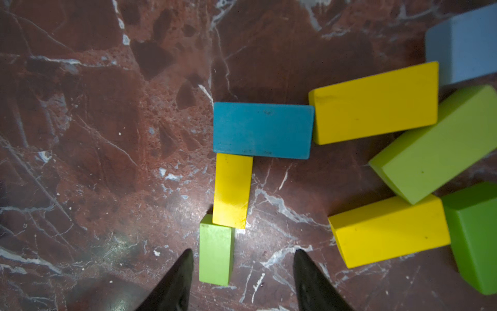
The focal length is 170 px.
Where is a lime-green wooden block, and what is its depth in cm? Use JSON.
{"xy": [216, 246], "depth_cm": 13.1}
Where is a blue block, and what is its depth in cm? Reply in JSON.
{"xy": [264, 130], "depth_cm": 10.6}
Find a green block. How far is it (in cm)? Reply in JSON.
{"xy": [432, 152], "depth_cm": 9.6}
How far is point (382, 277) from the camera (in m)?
0.133
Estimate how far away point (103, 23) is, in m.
0.120
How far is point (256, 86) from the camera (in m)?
0.115
